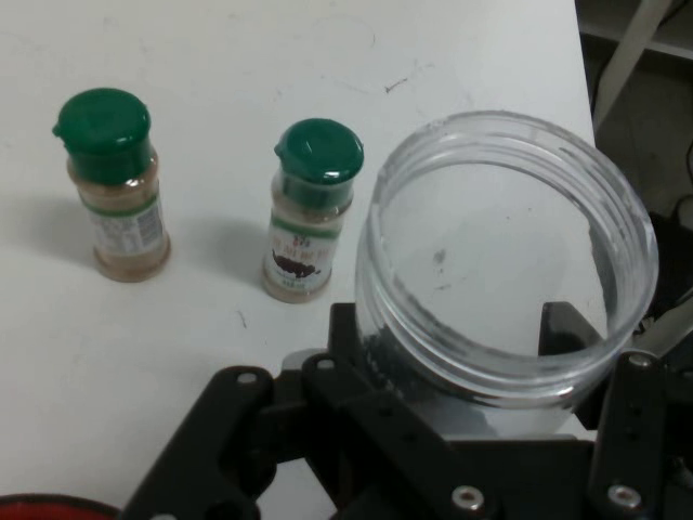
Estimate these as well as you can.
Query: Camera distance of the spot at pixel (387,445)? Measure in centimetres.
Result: 10.6 cm
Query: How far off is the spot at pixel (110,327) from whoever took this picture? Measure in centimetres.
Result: 32.9 cm
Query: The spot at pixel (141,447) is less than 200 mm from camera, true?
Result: nope
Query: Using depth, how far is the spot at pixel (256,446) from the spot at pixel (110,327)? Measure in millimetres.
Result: 218 mm
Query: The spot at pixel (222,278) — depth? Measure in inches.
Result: 13.9 in
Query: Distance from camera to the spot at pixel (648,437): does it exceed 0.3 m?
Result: nope
